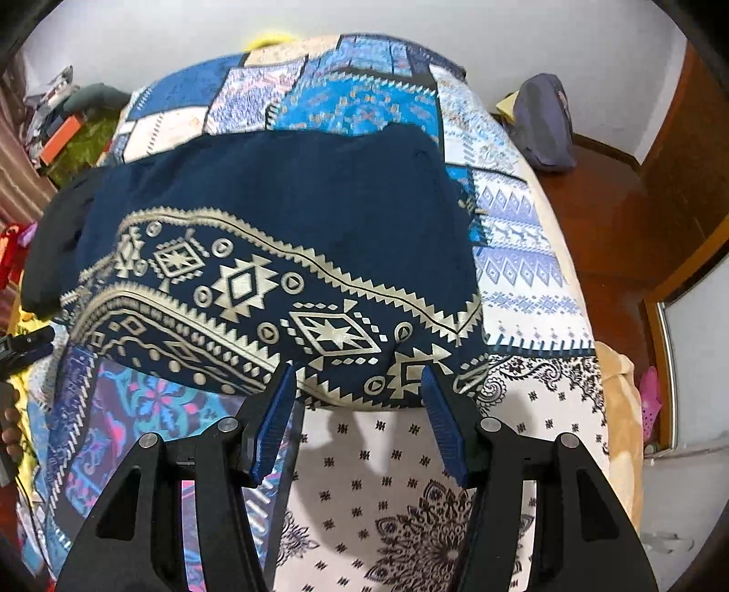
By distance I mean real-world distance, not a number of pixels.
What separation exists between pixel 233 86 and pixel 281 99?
197 millimetres

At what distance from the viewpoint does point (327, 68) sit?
0.321 meters

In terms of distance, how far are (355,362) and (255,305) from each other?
6.3cm

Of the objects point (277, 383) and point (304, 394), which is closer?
point (277, 383)

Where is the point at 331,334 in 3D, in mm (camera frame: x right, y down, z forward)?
(-13, 17, 148)

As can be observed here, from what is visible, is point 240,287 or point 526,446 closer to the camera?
point 526,446

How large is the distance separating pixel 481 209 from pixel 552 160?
98.7cm

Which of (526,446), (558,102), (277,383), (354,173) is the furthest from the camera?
(558,102)

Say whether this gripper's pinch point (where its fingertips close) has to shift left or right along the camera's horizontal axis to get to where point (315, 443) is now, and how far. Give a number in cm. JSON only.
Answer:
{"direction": "left", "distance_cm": 2.7}

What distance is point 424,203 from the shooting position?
0.181 metres

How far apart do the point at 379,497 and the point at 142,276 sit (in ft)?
0.681

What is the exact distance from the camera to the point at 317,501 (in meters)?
0.136

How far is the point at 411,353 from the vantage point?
14.6 centimetres

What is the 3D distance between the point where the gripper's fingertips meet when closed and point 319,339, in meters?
0.032

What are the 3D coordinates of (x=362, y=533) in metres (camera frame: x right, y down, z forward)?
(0.004, 0.141, 0.127)

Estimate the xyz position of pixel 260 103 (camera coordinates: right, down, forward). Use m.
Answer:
(-0.153, -0.319, 0.349)

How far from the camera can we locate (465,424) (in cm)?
7.4

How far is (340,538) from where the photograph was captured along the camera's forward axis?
12.4 cm

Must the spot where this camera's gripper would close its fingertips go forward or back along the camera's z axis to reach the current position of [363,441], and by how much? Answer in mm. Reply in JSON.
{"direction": "forward", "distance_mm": 30}

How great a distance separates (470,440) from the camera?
68 mm

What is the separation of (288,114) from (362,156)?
0.186 metres

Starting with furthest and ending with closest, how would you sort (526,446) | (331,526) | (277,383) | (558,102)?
(558,102), (331,526), (277,383), (526,446)

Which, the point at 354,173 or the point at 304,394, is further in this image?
the point at 354,173

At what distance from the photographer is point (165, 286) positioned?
14.6cm

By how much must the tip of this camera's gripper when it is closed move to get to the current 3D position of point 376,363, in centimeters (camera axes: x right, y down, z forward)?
(1.0, -0.4, 1.8)

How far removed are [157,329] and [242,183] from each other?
11.9 centimetres

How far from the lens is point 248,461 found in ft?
0.205
